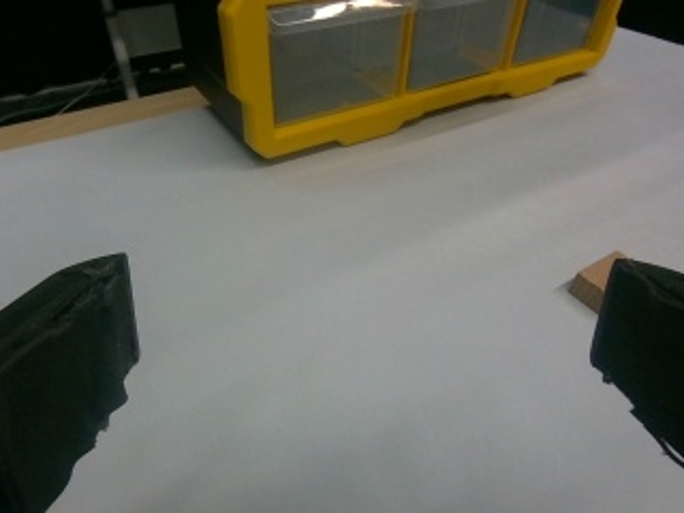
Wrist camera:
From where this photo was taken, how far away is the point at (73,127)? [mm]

approximately 417mm

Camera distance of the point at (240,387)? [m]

approximately 0.209m

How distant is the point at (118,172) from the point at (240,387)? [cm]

approximately 21.5cm

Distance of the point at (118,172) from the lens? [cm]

approximately 33.8cm

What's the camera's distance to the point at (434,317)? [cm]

approximately 24.5cm

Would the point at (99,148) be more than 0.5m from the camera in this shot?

no

